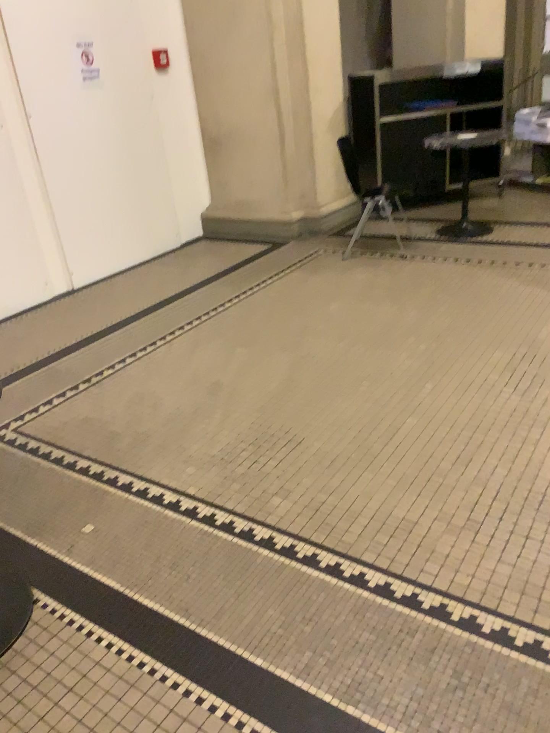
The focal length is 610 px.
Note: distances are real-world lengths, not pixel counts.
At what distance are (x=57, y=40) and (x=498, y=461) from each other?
3.97 metres

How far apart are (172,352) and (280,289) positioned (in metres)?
1.08

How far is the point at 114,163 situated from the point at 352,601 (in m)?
4.04

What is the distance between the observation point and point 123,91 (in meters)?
4.72

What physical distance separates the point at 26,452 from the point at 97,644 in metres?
1.18

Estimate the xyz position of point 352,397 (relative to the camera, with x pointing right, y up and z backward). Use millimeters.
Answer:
(351, -176, -2711)

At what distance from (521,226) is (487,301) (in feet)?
5.62

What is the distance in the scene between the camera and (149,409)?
2818 millimetres

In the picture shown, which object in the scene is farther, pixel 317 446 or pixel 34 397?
pixel 34 397

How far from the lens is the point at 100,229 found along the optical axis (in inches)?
186

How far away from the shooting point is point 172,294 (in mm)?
4297

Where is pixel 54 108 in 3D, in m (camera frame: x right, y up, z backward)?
(-1.53, 1.74, -4.23)

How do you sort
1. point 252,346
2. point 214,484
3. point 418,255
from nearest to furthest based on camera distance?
point 214,484 → point 252,346 → point 418,255

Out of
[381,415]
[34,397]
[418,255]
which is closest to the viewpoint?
[381,415]

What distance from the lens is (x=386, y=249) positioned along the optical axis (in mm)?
4746

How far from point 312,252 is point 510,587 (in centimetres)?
360

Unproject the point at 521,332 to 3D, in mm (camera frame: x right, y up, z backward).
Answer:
(1276, 136, -3131)

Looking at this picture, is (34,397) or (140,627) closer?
(140,627)

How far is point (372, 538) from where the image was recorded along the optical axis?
6.24ft

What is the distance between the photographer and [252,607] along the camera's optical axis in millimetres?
1699

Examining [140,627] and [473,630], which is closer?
[473,630]

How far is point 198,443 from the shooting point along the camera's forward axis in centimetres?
250

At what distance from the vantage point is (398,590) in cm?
170
